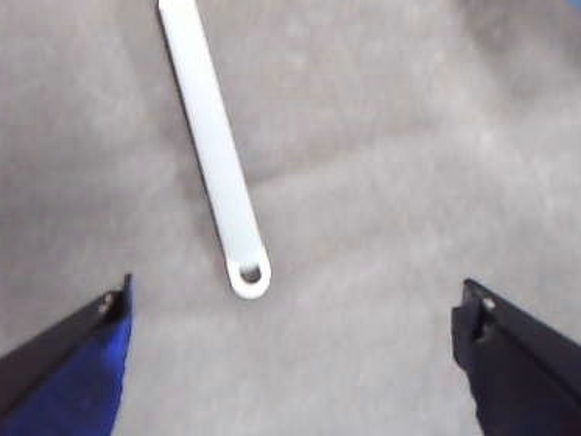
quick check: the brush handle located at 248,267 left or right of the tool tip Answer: left
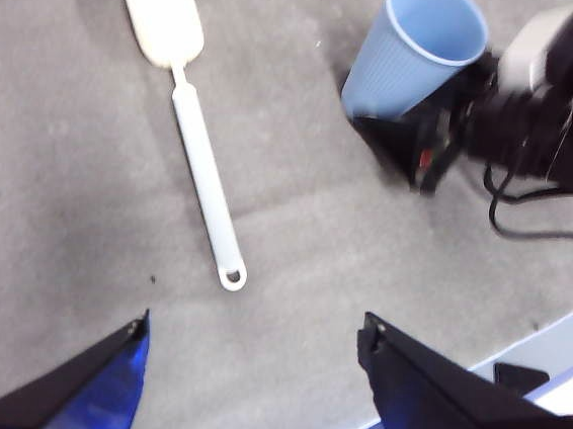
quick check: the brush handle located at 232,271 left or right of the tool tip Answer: left
